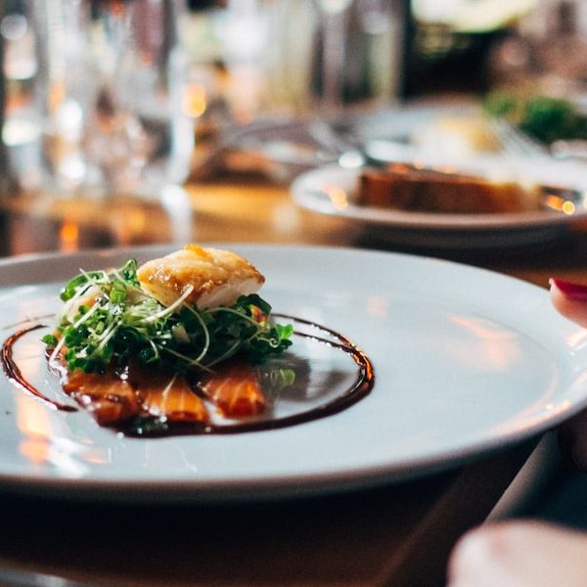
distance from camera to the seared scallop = 23 inches
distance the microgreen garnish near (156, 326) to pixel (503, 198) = 13 inches
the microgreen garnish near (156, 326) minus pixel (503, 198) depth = -10 inches
